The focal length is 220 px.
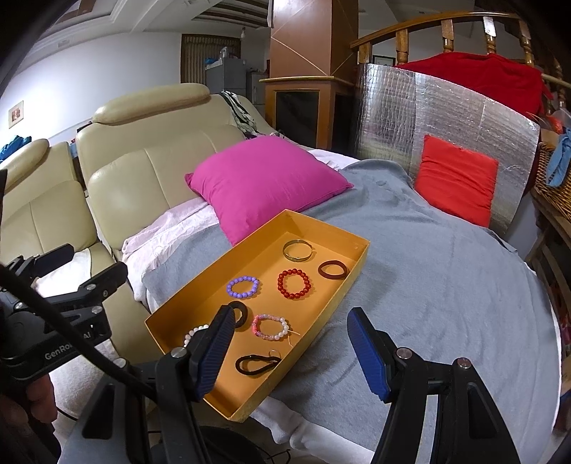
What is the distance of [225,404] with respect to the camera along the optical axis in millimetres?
231

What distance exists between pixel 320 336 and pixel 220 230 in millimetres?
341

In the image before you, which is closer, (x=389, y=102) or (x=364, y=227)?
(x=364, y=227)

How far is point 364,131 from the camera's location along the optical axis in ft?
3.302

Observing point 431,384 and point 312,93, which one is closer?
point 431,384

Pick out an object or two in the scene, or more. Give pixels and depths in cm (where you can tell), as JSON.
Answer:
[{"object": "grey blanket", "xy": [445, 285], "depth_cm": 37.5}, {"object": "gold metal bangle", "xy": [298, 250]}, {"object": "purple bead bracelet", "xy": [242, 286]}, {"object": "magenta square cushion", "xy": [264, 182], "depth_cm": 51.2}, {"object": "shallow orange cardboard tray", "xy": [348, 285]}, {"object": "red bead bracelet", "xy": [294, 283]}]

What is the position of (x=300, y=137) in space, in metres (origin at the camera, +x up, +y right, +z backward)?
(0.603, 0.062, -1.053)

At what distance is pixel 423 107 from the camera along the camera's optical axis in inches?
29.18

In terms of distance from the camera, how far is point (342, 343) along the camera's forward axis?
0.972ft

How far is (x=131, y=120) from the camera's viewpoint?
529 mm

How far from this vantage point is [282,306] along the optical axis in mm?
351

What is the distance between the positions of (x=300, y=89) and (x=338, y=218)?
30.49 inches

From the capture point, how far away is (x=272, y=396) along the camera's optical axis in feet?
0.843

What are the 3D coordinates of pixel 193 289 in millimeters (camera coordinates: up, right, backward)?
(-63, -156, -334)

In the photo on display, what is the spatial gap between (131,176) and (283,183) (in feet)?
1.559

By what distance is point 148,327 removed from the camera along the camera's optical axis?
0.856 feet

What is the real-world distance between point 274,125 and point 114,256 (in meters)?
1.025
